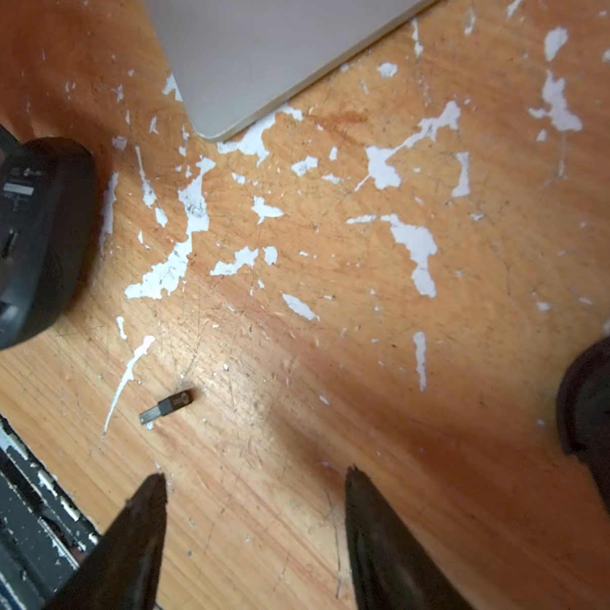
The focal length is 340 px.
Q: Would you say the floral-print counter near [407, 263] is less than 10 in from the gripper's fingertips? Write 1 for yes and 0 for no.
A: I'd need a view that shows the floral-print counter, and this one doesn't.
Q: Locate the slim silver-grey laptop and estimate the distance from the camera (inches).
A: [255, 47], 5 in
